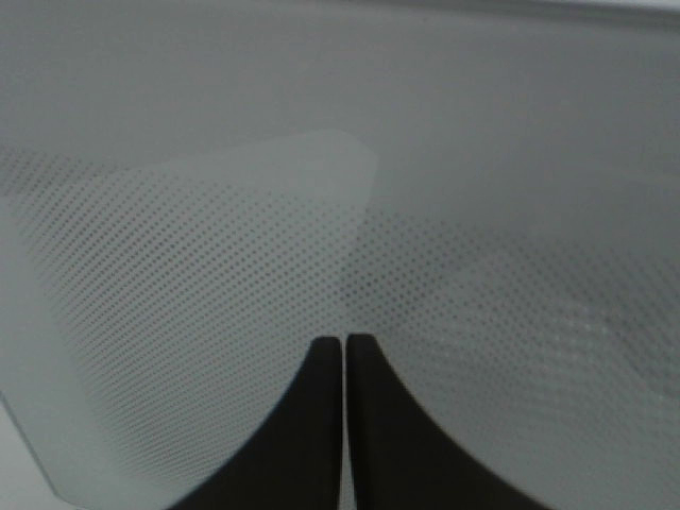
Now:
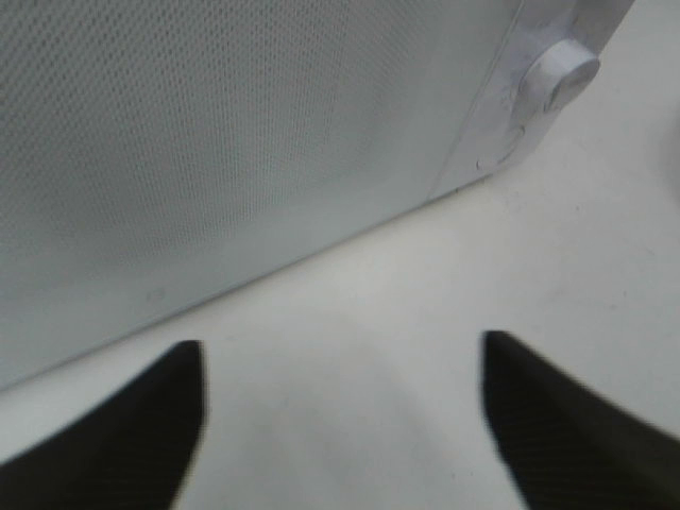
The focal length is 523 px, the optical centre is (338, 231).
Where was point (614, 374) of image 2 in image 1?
out of view
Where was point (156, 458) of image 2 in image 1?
on the gripper
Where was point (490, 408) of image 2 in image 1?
on the gripper
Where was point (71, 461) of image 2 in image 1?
on the gripper
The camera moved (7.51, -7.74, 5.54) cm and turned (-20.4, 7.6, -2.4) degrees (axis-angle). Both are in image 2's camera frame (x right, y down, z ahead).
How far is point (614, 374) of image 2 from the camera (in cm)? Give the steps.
Match in image 1: out of view, so can't triangulate
Depth ~ 29.8 cm
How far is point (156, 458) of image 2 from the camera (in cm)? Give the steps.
Match in image 1: it moves with the camera, so can't triangulate
Depth ~ 9.4 cm
